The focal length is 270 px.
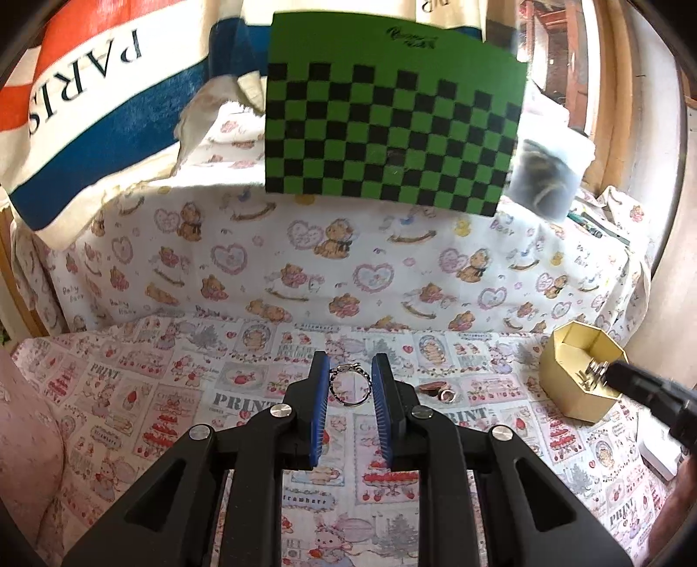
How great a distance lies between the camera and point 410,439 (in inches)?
2.75

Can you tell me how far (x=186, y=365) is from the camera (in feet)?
0.672

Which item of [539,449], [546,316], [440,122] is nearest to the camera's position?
[440,122]

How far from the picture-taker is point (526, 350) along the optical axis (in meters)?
0.263

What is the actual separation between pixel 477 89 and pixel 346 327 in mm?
240

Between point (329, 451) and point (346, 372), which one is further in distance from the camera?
point (346, 372)

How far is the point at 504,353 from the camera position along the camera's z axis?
25.8cm

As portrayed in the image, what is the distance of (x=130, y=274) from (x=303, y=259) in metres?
0.203

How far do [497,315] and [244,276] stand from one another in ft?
0.897

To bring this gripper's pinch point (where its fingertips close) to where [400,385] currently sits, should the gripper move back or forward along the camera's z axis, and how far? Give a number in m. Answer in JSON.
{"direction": "back", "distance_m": 0.035}

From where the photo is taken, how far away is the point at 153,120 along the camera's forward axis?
0.143 m

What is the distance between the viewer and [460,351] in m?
0.255

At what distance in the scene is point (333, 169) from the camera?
0.531ft

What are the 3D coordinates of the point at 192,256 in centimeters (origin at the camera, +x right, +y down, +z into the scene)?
(-14.5, -3.3, 22.1)

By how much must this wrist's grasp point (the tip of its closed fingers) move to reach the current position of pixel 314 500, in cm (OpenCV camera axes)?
(-2.1, 10.0, 0.3)

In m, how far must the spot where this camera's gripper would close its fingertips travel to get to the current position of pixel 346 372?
0.100

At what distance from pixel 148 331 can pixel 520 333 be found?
17.49 inches

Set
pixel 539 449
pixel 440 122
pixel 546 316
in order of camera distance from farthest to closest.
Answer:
pixel 546 316 → pixel 539 449 → pixel 440 122

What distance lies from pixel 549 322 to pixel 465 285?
6.58 inches

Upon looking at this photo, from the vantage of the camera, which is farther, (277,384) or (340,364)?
(340,364)

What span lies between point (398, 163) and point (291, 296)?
0.153 meters

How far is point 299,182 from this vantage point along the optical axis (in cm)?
16.8

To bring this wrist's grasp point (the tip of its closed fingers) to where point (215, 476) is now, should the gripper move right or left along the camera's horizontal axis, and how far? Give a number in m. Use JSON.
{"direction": "left", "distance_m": 0.039}

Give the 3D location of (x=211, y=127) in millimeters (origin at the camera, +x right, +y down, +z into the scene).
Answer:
(-116, -140, 175)

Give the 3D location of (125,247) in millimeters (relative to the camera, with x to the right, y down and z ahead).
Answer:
(-231, -45, 206)

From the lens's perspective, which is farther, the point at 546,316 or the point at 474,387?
the point at 546,316

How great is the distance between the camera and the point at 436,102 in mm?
131
